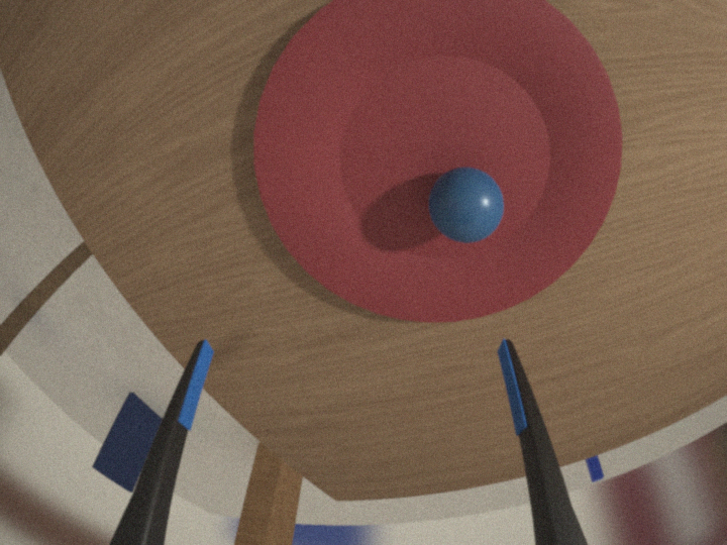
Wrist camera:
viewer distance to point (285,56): 140 millimetres.
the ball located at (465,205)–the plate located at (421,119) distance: 53 millimetres.
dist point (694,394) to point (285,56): 639 millimetres.
